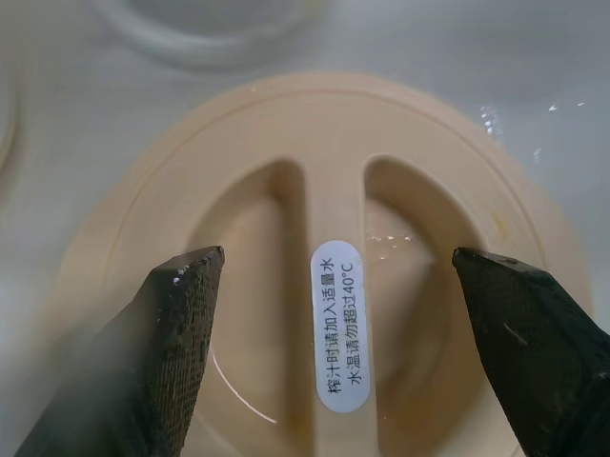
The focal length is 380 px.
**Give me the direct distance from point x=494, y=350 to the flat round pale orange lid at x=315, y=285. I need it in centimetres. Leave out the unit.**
4

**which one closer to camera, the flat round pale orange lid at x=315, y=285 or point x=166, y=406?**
point x=166, y=406

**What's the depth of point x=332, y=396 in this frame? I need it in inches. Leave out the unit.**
3

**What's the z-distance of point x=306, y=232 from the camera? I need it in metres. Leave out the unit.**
0.10

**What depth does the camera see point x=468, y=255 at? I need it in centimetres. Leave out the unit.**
9

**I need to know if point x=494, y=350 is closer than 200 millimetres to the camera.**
Yes

